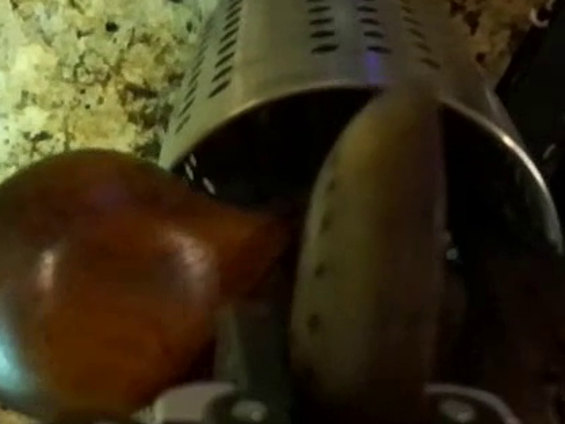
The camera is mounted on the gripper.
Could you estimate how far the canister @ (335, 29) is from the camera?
Roughly 31.7 cm.

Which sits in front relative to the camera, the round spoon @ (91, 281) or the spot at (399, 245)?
That would be the spot at (399, 245).

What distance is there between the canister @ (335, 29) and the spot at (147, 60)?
Looks like 15.4 cm.

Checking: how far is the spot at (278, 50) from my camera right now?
It's 30.9 cm away.

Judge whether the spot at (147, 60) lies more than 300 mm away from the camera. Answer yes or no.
yes

